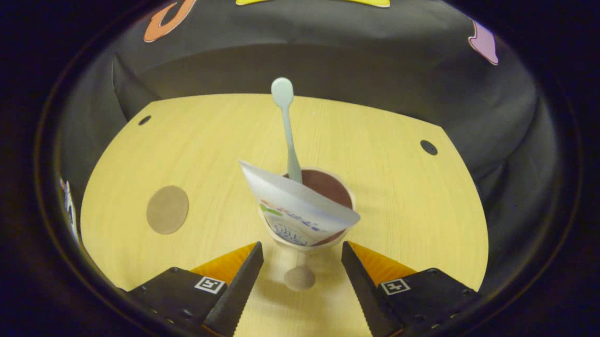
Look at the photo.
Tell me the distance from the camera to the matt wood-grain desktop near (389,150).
About 29.5cm
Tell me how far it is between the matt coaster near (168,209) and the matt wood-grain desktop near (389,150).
About 40.6cm
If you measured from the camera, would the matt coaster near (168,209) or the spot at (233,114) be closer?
The matt coaster near (168,209)
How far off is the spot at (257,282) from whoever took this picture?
About 14.8cm
